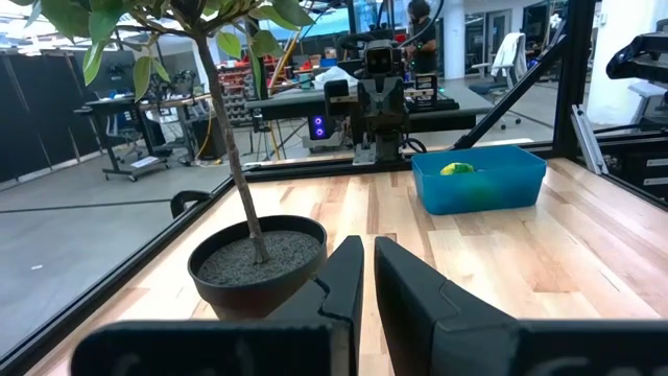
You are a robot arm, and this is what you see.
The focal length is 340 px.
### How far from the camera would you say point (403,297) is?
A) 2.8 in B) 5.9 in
A

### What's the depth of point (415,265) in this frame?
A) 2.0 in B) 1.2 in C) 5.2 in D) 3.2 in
D

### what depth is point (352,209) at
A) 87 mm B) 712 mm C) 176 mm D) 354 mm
B

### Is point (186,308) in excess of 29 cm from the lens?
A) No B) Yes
B

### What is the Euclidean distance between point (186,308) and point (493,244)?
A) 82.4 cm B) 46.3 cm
B

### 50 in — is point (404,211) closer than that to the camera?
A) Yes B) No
A

